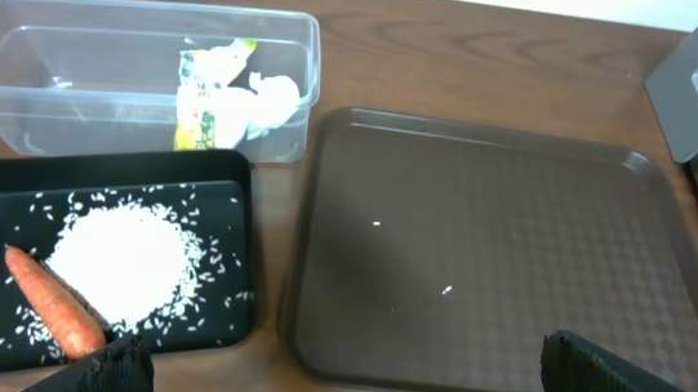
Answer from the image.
Along the viewing direction, how far away is the spot at (547,218)?
0.446 meters.
How far off is the spot at (13,279) from whoever took this picture?
0.347 meters.
I'd like the distance from the camera to the spot at (266,145).
0.418 meters.
Distance of the spot at (681,173) from the lens?
0.503 meters.
How far away from the viewer does the spot at (156,36) sit?
0.436 meters.
I need to know which of the spot at (465,332) and the spot at (470,43) is farther from the camera.
The spot at (470,43).
